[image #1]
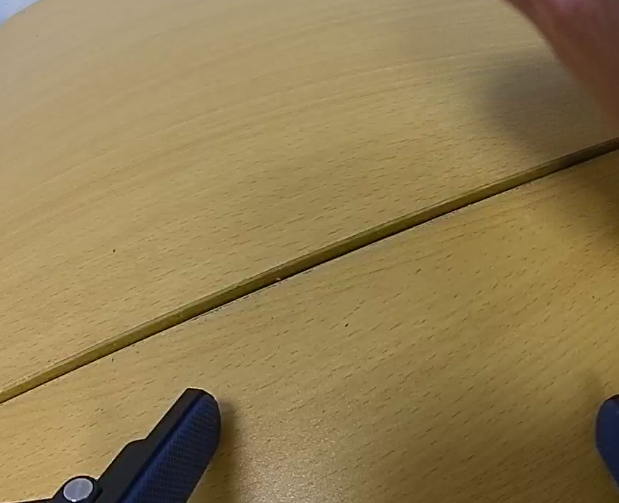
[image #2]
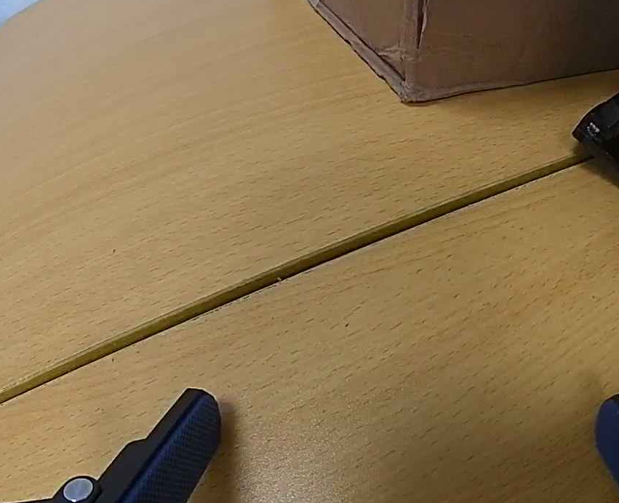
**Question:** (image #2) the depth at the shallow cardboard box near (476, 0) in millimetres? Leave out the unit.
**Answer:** 144

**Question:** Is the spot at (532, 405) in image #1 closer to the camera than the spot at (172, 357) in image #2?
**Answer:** yes

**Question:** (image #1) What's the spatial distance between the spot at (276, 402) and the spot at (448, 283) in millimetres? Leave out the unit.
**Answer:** 67

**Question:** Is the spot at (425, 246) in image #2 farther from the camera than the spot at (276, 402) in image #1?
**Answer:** yes

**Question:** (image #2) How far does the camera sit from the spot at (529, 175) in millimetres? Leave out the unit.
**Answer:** 161

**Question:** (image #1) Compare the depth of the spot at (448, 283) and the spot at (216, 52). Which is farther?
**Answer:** spot at (216, 52)

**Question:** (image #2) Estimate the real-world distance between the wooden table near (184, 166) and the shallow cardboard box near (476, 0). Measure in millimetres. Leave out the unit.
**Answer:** 143

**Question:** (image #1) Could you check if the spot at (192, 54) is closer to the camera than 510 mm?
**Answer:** yes

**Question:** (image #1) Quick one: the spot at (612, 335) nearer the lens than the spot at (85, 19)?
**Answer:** yes

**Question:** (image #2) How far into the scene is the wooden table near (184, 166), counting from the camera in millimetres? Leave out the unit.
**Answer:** 199

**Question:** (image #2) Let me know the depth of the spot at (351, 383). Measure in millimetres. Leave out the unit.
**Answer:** 128

